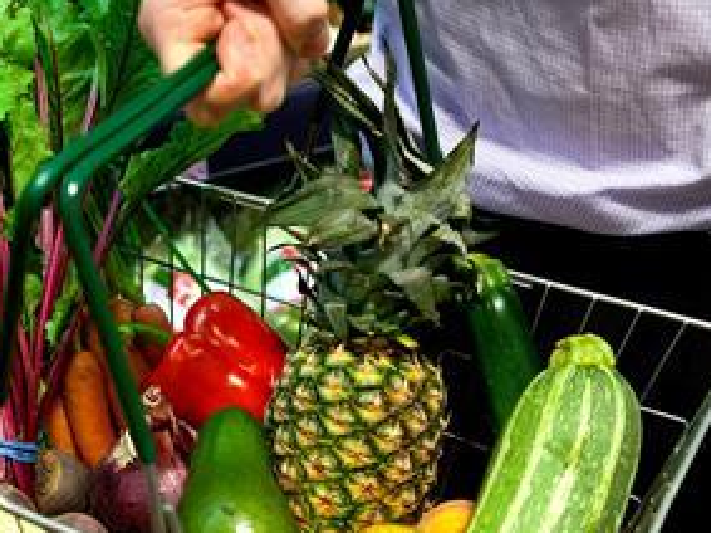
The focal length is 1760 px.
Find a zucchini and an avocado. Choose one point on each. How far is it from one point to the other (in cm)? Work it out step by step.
Zucchini: at (501, 340), depth ≈ 106.8 cm
Avocado: at (237, 509), depth ≈ 98.7 cm
Offset across the image ≈ 18.2 cm
Depth offset = 106.8 − 98.7 = 8.1 cm
Total distance = √(offset across the image² + depth offset²) = √(18.2² + 8.1²) = 19.9 cm
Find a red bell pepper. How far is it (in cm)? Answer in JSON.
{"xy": [219, 360], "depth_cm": 115.5}
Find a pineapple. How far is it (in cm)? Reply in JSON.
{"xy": [368, 325], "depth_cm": 104.8}
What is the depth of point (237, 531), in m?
0.98
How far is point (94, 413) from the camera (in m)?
1.15
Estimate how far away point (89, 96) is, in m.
1.17
